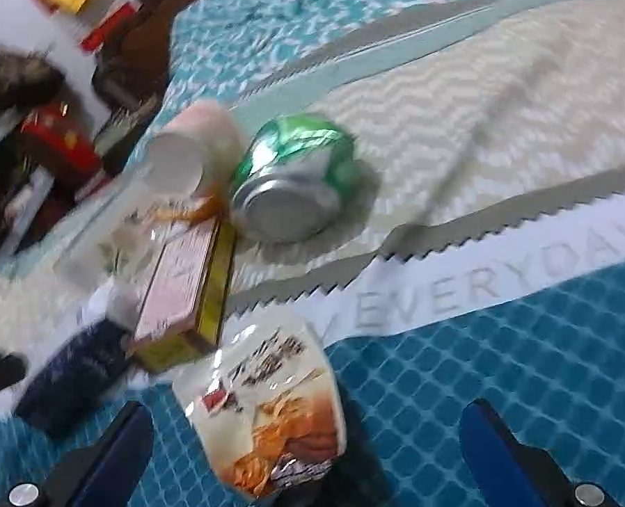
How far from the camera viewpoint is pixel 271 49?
92.0 centimetres

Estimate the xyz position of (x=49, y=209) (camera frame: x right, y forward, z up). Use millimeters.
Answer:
(-1255, 1772, 239)

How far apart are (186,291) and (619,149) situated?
10.51 inches

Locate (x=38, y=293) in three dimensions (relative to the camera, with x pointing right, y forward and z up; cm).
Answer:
(-40.7, 54.2, -5.1)

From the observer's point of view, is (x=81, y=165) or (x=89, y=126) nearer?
(x=81, y=165)

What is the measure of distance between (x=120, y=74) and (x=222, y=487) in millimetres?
2332

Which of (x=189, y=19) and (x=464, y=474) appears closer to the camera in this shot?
(x=464, y=474)

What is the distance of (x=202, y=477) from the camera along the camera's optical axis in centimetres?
17.8

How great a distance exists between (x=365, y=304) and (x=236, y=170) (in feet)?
0.461

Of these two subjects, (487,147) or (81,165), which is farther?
(81,165)

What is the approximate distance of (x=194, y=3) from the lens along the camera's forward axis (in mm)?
1812

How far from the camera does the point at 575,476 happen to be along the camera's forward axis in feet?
0.336

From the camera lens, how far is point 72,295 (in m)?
0.436

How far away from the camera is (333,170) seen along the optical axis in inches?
10.18

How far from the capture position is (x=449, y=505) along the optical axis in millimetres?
119

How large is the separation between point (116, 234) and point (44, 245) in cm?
46.2

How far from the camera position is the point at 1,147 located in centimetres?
165.5
